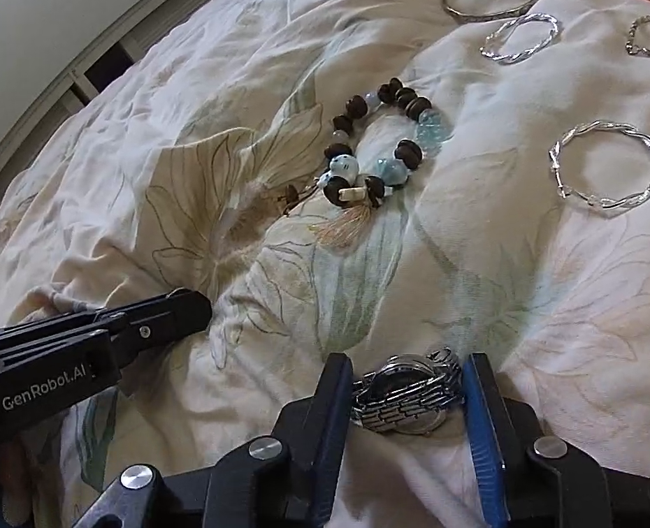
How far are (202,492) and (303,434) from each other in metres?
0.024

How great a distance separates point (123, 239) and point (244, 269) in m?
0.077

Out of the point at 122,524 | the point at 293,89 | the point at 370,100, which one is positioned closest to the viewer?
the point at 122,524

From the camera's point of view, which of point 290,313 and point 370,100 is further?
point 370,100

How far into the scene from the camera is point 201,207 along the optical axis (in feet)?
0.637

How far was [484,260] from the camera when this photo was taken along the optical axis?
0.113m

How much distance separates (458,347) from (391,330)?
2.0cm

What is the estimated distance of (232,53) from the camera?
0.296m

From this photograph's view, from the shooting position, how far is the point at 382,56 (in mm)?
199

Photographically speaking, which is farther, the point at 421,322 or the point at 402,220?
the point at 402,220

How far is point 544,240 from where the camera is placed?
4.26 inches

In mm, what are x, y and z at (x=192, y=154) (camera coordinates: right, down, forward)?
(-67, -53, 201)

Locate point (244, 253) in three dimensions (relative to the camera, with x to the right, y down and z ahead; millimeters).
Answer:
(-32, -4, 167)

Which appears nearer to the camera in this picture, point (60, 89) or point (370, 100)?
point (370, 100)

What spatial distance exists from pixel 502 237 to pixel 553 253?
0.015 m

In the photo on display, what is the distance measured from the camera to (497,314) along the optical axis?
103mm

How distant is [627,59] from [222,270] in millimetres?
184

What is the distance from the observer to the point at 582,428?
7.0cm

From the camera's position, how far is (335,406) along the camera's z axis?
91mm

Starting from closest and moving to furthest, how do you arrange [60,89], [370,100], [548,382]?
[548,382] → [370,100] → [60,89]

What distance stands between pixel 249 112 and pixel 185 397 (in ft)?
0.465

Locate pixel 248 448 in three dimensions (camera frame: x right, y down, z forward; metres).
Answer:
(-0.016, 0.035, 0.077)

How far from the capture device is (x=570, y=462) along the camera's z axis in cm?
6.1
